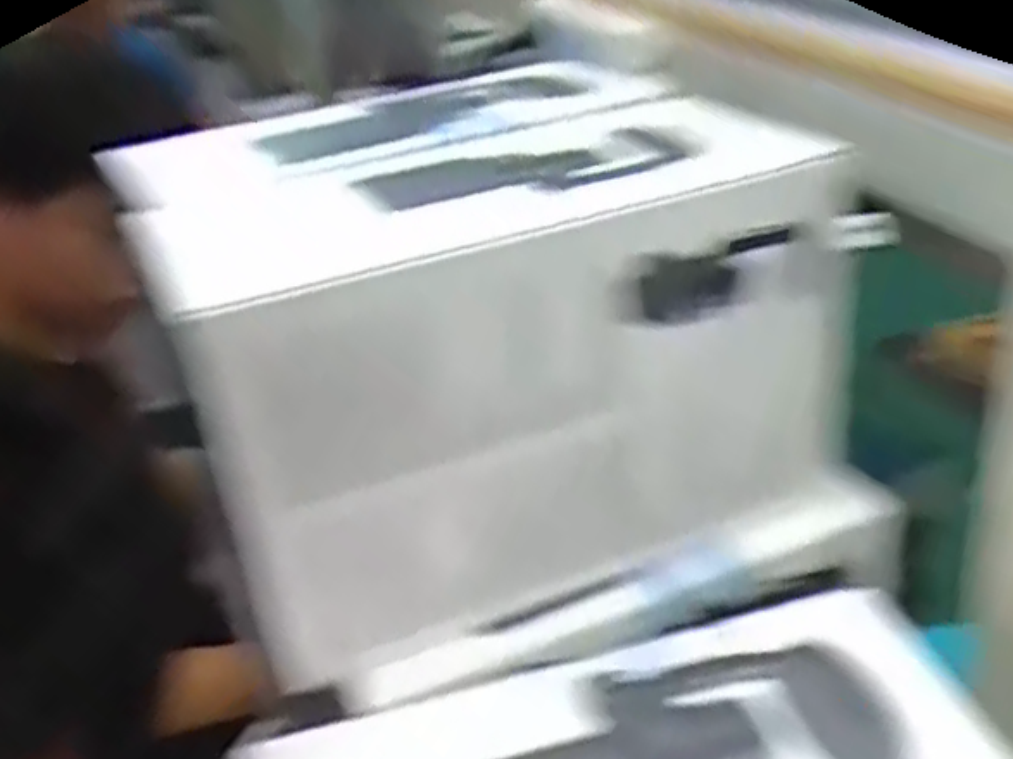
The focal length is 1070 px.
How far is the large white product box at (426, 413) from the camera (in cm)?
43.0
